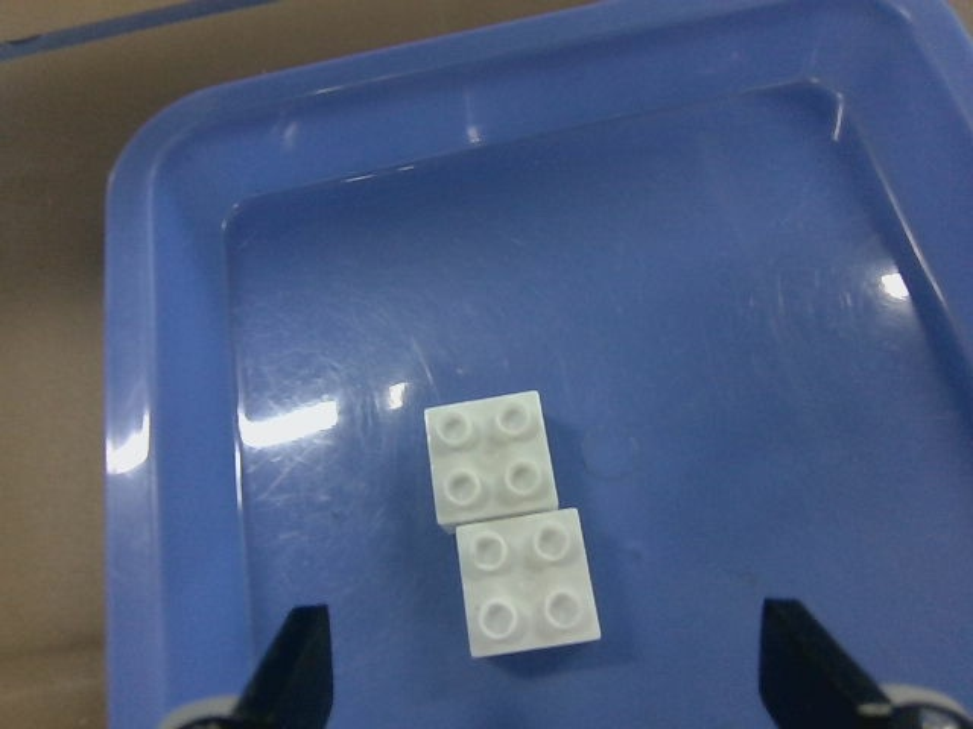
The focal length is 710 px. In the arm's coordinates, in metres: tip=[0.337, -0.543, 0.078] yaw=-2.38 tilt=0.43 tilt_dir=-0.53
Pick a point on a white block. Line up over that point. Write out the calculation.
White block: at (528, 599)
Spot straight below the gripper: (554, 610)
Offset right in the picture ~ -0.007 m
Offset up in the picture ~ 0.004 m
Picture right, in the arm's axes = (cos(yaw), sin(yaw)) = (cos(-2.38), sin(-2.38)) = (-0.724, -0.690)
Picture up, in the arm's axes = (-sin(yaw), cos(yaw)) = (0.690, -0.724)
Move = offset right * picture right + offset up * picture up = -0.007 * (-0.724, -0.690) + 0.004 * (0.690, -0.724) = (0.008, 0.002) m
Goal = tip + move = (0.337, -0.543) + (0.008, 0.002) = (0.345, -0.541) m
Length of the move = sqrt(0.008**2 + 0.002**2) = 0.008 m
Lined up before moving (within 0.02 m)? 0.008 < 0.02, so yes
